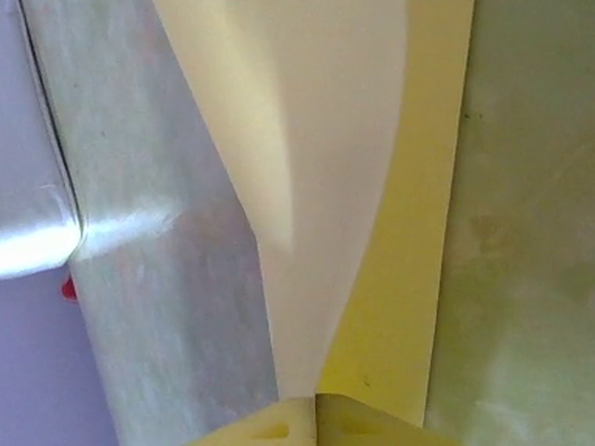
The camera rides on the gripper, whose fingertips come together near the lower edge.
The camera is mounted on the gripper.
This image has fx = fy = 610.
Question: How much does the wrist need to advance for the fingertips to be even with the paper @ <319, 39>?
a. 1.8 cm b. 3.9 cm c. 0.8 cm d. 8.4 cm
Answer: d

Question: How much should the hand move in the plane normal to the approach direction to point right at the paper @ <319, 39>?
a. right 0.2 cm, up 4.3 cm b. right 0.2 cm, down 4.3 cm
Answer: a

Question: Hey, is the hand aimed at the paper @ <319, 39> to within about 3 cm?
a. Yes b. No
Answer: b

